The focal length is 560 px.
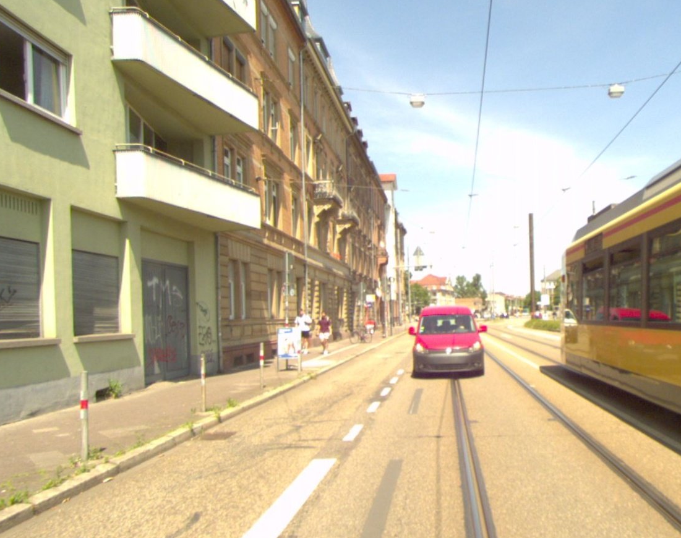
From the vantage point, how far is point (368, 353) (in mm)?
25379

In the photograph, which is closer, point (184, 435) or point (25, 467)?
point (25, 467)

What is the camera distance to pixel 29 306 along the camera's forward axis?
10.0m

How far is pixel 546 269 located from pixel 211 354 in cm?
6442

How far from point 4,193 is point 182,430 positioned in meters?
4.39

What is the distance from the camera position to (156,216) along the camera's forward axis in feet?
44.7

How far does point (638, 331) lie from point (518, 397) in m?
3.68

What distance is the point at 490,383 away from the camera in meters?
12.4

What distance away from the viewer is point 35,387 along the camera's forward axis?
967 centimetres

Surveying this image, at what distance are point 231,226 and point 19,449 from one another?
26.0ft

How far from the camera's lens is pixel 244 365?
1850 cm

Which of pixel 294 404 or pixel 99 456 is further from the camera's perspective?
pixel 294 404

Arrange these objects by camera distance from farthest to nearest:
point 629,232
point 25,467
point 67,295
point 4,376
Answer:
1. point 67,295
2. point 4,376
3. point 629,232
4. point 25,467

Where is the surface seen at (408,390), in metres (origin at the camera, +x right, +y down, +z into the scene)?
(1.61, 2.72, 12.32)

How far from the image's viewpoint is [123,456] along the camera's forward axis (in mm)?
7259

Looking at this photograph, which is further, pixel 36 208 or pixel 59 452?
pixel 36 208

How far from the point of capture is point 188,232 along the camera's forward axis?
15335 millimetres

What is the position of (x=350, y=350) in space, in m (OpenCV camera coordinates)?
(0.69, 3.86, 26.48)

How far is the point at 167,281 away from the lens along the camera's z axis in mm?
14511

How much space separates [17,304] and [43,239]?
45.7 inches

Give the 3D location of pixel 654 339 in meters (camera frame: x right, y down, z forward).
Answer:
(4.00, 0.88, 6.53)

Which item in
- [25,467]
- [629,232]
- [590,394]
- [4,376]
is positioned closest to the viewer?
[25,467]

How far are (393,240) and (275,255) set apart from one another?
4613 centimetres
